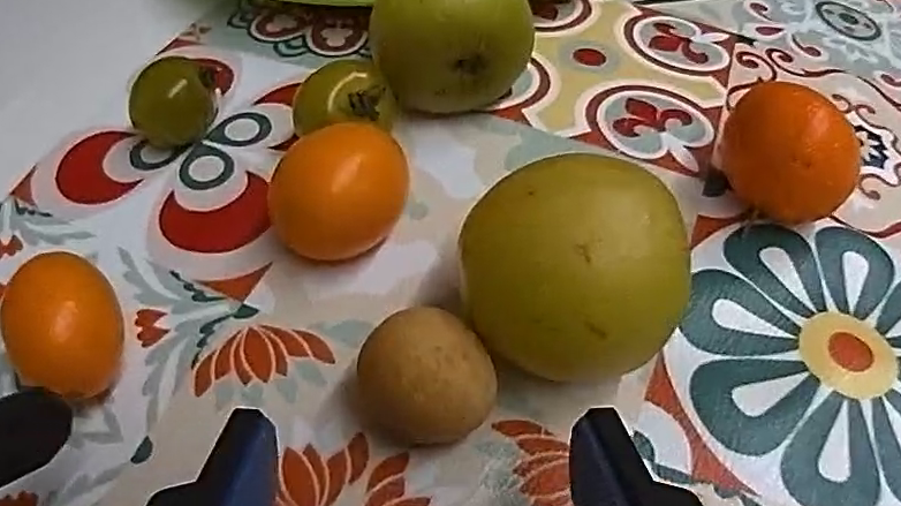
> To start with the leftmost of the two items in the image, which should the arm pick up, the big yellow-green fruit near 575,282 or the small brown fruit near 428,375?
the small brown fruit
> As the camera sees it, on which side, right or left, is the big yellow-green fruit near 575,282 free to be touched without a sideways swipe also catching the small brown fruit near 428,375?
right
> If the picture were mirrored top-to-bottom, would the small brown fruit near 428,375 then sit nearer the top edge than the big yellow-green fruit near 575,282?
yes
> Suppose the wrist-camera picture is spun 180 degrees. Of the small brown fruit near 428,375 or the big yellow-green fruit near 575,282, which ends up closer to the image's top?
the small brown fruit
